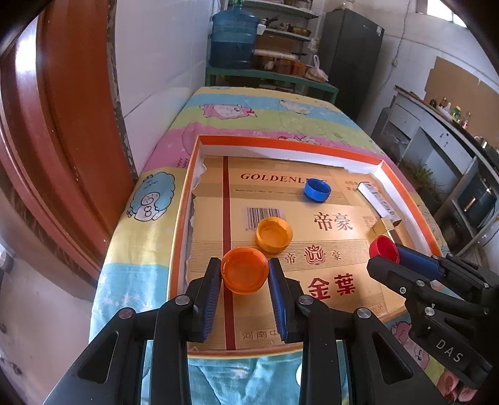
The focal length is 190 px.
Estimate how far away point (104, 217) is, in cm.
15.7
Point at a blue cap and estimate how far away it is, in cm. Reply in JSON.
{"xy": [317, 190], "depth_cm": 21.3}
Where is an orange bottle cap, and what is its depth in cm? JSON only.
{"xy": [245, 270], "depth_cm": 12.1}
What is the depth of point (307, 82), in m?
0.91
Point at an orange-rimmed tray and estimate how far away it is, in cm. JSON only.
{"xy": [287, 144], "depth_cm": 24.0}
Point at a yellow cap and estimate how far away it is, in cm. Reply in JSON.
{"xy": [274, 233], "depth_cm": 16.2}
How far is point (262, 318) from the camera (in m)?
0.13
